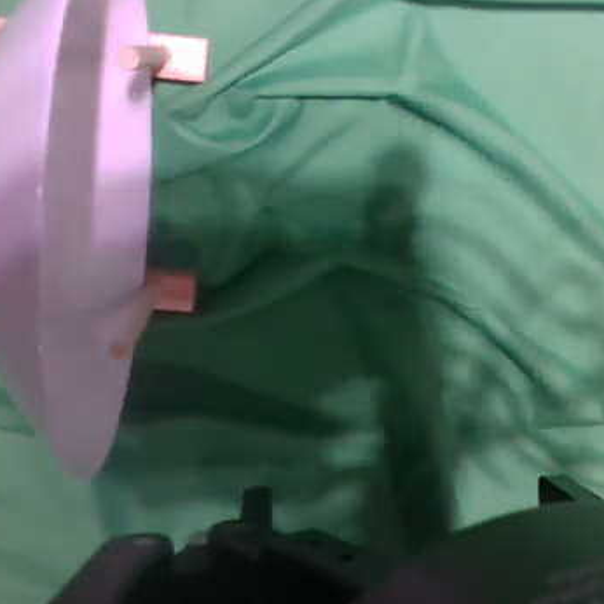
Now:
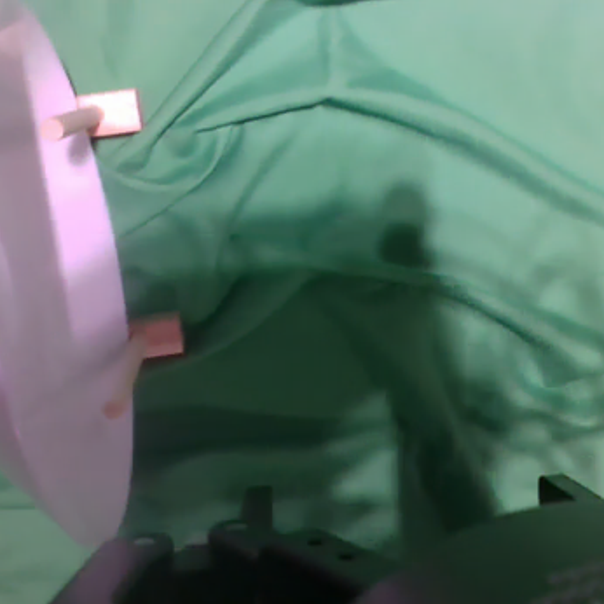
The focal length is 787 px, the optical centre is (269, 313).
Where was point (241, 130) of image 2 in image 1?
[301, 105]
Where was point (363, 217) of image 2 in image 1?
[395, 217]
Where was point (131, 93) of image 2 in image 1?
[203, 42]
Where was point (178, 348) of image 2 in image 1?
[189, 306]
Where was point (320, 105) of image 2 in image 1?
[384, 99]
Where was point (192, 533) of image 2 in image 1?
[158, 490]
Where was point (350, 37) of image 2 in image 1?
[430, 40]
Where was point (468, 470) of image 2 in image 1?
[438, 481]
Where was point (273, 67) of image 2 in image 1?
[347, 50]
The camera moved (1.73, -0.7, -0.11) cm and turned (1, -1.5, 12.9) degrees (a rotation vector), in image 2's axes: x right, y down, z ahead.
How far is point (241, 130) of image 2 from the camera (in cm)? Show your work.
Match in image 1: (301, 105)
Lens distortion: small
Without the rotation = (301, 105) rotated by (-1, 1.5, -12.9) degrees = (276, 115)
Disparity in x = 276 - 241 = 35 px
Pixels from centre = 276 - 269 = 7 px
Depth = (focal length · move right - pixels from centre · move ahead) / disparity = (787 · 1.73 - 7 · (-0.11)) / 35 = (1361.51 - (-0.77)) / 35 = 1362.28 / 35 = 38.9 cm
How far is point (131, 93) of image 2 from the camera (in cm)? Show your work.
Match in image 1: (203, 42)
Lens distortion: small
Without the rotation = (203, 42) rotated by (-1, 1.5, -12.9) degrees = (167, 77)
Disparity in x = 167 - 131 = 36 px
Pixels from centre = 167 - 269 = -102 px
Depth = (focal length · move right - pixels from centre · move ahead) / disparity = (787 · 1.73 - (-102) · (-0.11)) / 36 = (1361.51 - 11.22) / 36 = 1350.29 / 36 = 37.5 cm
